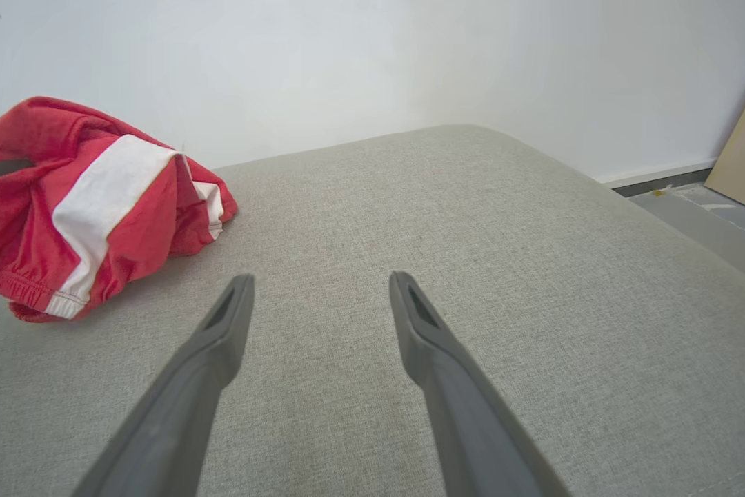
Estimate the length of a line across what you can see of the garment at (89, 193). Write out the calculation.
True size ≈ 15.8 cm
Edge pixels: (22, 319), (127, 125)
Size in the image = sqrt((127 - 22)^2 + (319 - 125)^2) = 221 px
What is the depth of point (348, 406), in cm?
19.2
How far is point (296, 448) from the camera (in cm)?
18.1
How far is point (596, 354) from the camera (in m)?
0.20
